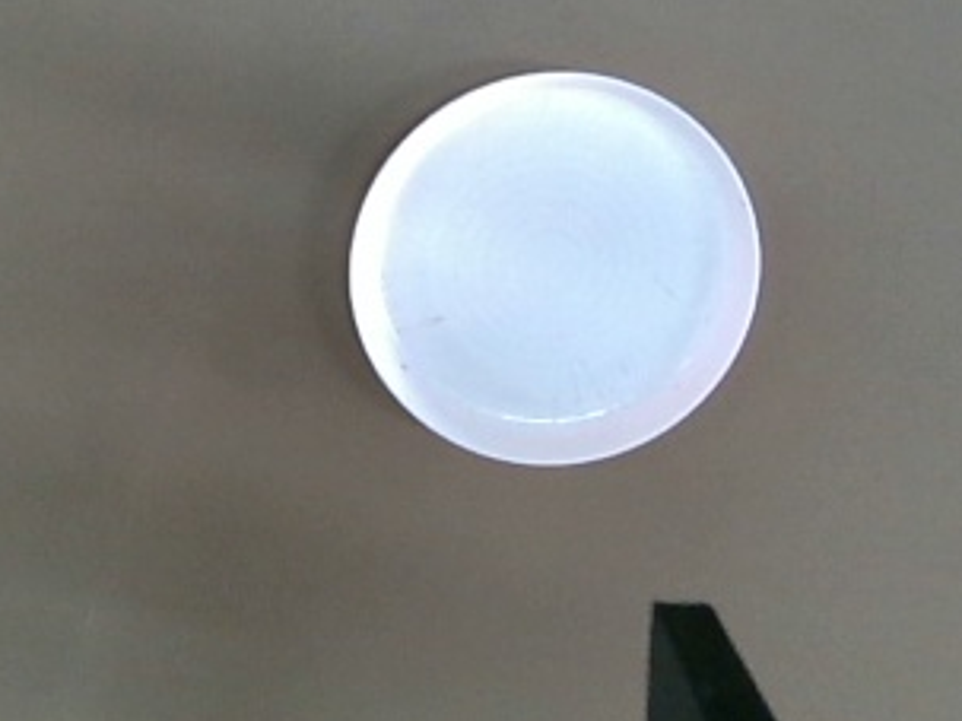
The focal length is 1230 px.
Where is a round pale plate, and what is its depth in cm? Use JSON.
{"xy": [554, 265], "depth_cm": 56.6}
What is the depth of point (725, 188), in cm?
54.9
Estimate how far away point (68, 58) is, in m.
0.551
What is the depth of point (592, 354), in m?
0.575
